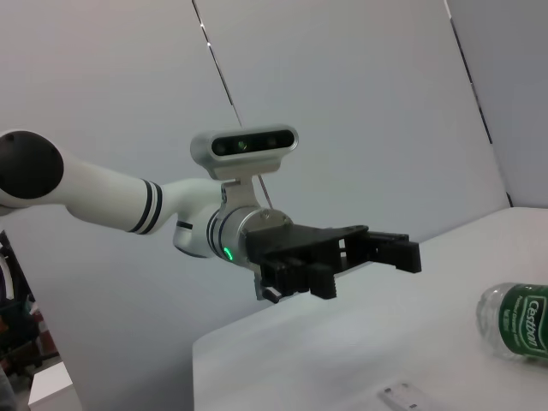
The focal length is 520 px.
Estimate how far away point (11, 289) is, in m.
2.905
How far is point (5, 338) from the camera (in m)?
2.912
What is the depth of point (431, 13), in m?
0.884
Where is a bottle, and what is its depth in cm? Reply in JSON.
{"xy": [512, 320], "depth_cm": 41.9}
